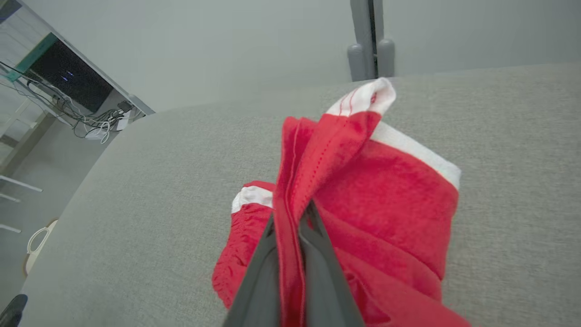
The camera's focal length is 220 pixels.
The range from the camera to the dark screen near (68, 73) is one hundred fifty-six centimetres.
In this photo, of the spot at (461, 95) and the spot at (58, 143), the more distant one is the spot at (58, 143).
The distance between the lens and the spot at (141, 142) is forty-five centimetres.
